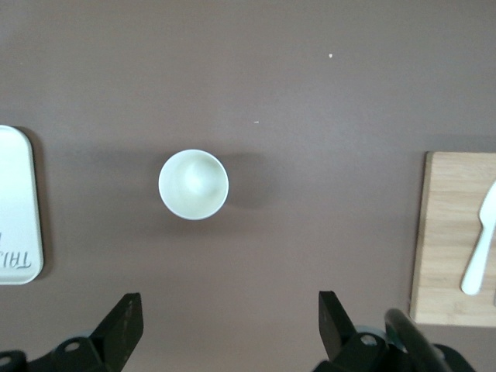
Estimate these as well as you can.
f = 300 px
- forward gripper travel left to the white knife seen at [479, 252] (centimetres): 21.9
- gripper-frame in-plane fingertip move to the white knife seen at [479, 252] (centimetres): 31.4 to the right, then 5.2 down
